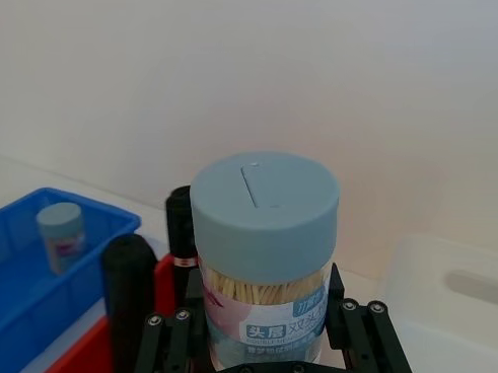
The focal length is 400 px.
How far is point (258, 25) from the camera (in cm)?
46.2
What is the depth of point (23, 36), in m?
0.637
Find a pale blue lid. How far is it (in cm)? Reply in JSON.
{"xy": [263, 206], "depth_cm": 11.3}
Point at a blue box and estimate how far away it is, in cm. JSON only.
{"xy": [2, 305], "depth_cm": 46.0}
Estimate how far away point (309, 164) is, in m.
0.135
